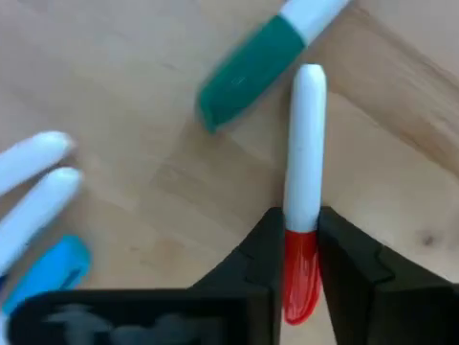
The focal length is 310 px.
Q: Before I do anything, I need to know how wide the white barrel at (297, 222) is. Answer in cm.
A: 1.0 cm
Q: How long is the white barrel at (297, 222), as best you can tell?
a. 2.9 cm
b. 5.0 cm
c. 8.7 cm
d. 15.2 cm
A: b
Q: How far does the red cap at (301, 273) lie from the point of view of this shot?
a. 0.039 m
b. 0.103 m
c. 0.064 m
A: b
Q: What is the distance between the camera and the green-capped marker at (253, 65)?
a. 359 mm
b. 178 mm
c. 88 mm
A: c
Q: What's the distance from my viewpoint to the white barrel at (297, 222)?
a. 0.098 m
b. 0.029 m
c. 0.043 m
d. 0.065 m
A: a
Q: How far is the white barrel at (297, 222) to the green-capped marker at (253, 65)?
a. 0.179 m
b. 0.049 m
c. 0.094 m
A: b
